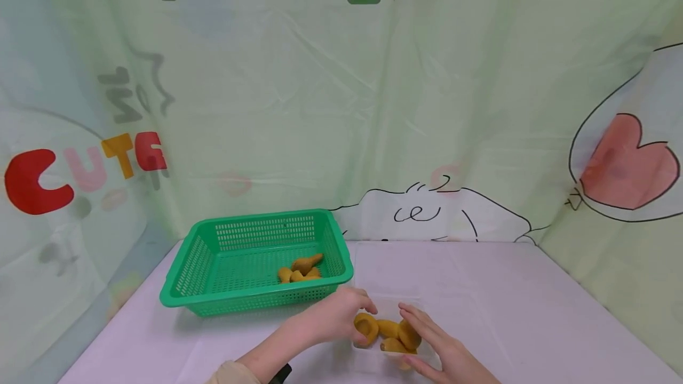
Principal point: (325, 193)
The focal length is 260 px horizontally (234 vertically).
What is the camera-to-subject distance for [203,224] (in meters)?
0.63

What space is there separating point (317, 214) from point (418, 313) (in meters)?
0.36

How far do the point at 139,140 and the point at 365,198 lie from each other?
0.53 meters

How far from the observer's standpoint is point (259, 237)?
26.74 inches

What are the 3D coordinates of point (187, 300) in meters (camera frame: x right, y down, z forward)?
(-0.239, 0.205, 0.441)

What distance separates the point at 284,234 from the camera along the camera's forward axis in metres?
0.69

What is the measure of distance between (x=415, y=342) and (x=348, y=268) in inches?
6.64

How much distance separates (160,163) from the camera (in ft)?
1.99

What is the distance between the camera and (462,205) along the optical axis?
2.167 ft

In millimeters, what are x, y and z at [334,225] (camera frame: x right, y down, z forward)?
(20, 87, 620)

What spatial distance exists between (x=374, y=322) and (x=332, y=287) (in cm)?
10.1

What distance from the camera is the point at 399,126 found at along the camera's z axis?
532mm

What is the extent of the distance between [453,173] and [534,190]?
0.22m

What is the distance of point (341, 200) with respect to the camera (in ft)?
2.08

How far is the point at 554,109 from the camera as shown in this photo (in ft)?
1.68

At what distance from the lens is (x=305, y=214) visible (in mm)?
682

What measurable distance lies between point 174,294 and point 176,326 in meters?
0.09

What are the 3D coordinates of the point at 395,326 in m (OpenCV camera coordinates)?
(0.121, 0.255, 0.442)
